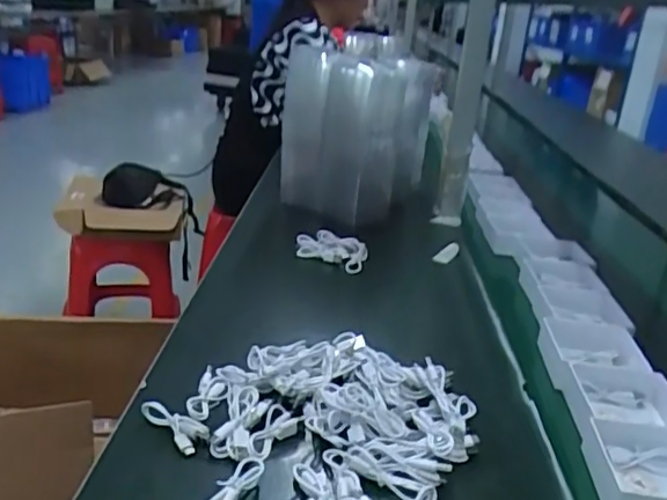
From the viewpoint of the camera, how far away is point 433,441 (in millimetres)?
560

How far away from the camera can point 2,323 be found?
64.13 inches

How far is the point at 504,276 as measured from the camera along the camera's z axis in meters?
1.12

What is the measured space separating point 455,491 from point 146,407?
27.2cm

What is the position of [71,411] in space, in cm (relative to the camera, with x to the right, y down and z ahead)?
(-41.5, 25.6, 104.2)

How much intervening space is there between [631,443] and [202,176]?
6.585 ft

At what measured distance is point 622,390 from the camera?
2.265 feet

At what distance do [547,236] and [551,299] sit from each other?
0.831 ft

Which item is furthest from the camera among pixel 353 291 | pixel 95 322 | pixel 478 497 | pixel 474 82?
pixel 95 322

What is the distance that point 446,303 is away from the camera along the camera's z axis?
114.1 cm

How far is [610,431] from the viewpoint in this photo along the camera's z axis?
1.962 feet

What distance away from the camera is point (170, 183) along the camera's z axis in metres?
2.01

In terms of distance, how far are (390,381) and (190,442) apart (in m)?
0.20

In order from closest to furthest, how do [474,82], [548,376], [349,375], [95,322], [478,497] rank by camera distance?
1. [478,497]
2. [349,375]
3. [548,376]
4. [474,82]
5. [95,322]

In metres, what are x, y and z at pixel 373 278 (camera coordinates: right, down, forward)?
(0.063, 0.044, 1.029)

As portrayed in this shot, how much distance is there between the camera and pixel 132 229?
1810 mm

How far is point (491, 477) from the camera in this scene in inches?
22.42

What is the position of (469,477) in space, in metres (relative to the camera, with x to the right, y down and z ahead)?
(0.116, 0.193, 0.559)

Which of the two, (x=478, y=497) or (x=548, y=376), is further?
(x=548, y=376)

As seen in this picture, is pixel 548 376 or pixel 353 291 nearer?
pixel 548 376

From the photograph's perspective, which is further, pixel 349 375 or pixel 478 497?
pixel 349 375

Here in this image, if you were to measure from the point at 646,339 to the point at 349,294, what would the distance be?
591mm

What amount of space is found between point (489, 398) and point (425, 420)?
115 mm
